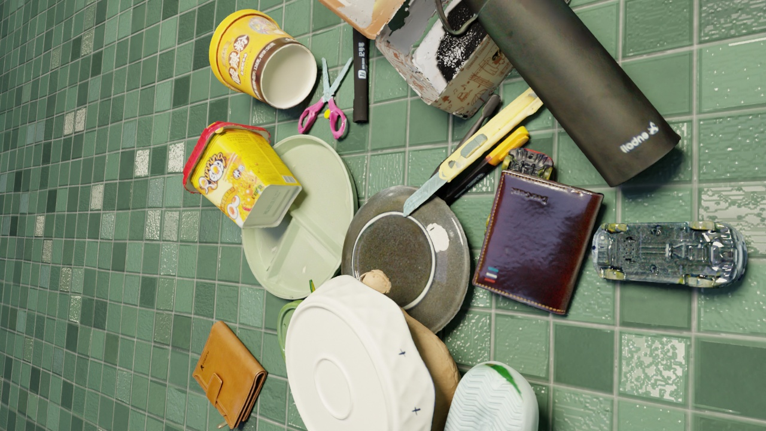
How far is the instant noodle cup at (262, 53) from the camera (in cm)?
77.3
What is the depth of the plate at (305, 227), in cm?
76.9
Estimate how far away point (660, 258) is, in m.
0.45
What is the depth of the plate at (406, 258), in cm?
62.1
